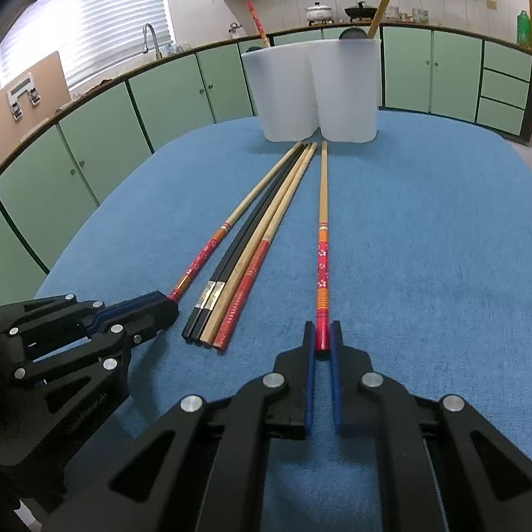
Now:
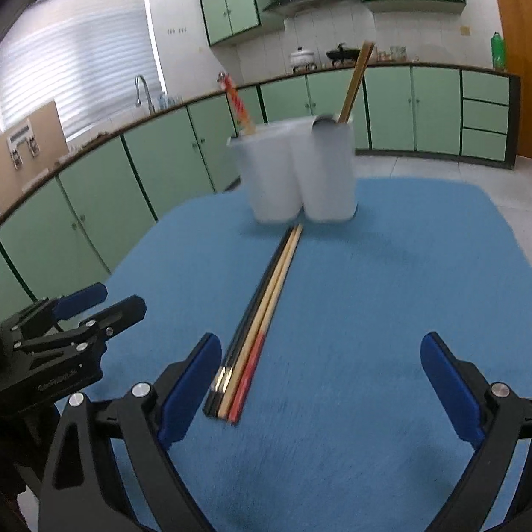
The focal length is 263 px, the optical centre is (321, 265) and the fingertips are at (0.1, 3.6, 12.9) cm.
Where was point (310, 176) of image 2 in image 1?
[330, 91]
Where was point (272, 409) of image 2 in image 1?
[270, 333]
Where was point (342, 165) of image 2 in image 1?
[367, 83]
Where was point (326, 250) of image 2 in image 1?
[343, 164]
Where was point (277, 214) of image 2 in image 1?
[290, 132]
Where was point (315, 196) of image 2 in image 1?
[334, 114]
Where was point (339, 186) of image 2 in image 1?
[360, 105]
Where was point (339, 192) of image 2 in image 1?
[361, 111]
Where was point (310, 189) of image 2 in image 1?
[328, 107]
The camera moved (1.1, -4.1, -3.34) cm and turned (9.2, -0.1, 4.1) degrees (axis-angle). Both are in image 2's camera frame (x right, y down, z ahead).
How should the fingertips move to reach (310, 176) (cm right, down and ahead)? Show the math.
Match in image 1: (330, 91)
Lens distortion: too large to triangulate
Depth ≈ 29.1 cm
Right of the camera ≈ -1.3 cm
Down from the camera ≈ -10.3 cm
Offset = (right, down, depth) - fingertips = (-1.3, -10.3, 29.1) - (0.1, 3.6, 12.9) = (-1.4, -13.9, 16.2) cm
Would the fingertips close on that exact spot? no
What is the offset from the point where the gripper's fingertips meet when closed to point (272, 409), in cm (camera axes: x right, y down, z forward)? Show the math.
Match in image 1: (270, 333)
Lens distortion: too large to triangulate
Depth ≈ 15.8 cm
Right of the camera ≈ -3.4 cm
Down from the camera ≈ 9.8 cm
Offset = (right, down, depth) - fingertips = (-3.4, 9.8, 15.8) - (0.1, 3.6, 12.9) = (-3.5, 6.2, 2.9) cm
Would the fingertips close on that exact spot? no
